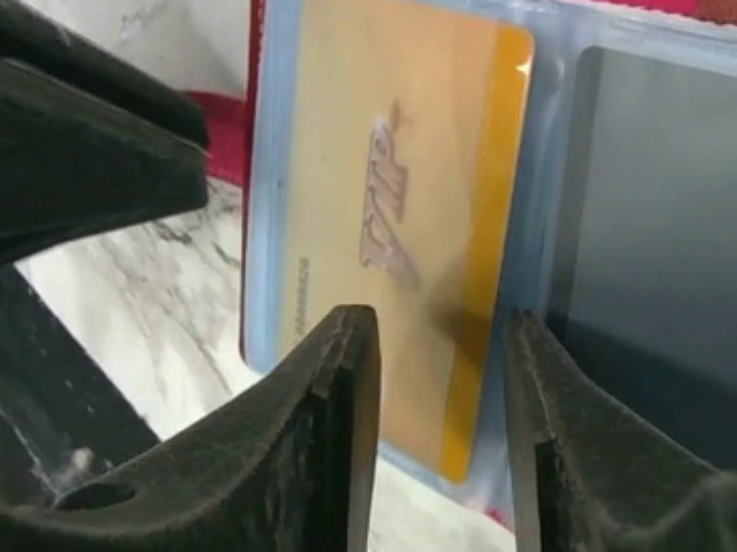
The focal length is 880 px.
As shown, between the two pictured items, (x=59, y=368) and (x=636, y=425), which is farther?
(x=59, y=368)

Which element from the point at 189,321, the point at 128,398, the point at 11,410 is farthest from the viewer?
the point at 11,410

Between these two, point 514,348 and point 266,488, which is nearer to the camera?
point 266,488

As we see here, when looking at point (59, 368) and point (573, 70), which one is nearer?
point (573, 70)

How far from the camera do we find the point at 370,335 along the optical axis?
0.456 ft

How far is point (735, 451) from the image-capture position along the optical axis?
0.409 ft

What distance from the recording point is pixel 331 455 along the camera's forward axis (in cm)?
10.4

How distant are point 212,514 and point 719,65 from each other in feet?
0.285

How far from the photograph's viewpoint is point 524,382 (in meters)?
0.110

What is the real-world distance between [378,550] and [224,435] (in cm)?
12.5

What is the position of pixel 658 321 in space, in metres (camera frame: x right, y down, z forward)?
(0.043, 0.007, 0.128)

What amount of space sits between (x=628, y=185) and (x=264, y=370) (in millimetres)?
106

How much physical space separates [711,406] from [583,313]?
2.4cm

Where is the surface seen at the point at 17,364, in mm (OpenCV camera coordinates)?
(-129, 32, 346)

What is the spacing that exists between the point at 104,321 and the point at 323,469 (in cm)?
20.1

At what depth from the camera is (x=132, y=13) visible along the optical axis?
9.24 inches

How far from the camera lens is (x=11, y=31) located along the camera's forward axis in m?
0.164

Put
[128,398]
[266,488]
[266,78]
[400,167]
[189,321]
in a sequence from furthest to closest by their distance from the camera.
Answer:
1. [128,398]
2. [189,321]
3. [266,78]
4. [400,167]
5. [266,488]

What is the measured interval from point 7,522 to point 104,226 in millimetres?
141

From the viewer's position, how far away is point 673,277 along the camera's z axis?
0.125m

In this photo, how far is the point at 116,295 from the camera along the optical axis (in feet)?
0.906

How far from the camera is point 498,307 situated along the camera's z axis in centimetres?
14.9

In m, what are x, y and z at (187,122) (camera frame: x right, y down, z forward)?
(-0.037, -0.032, 0.186)
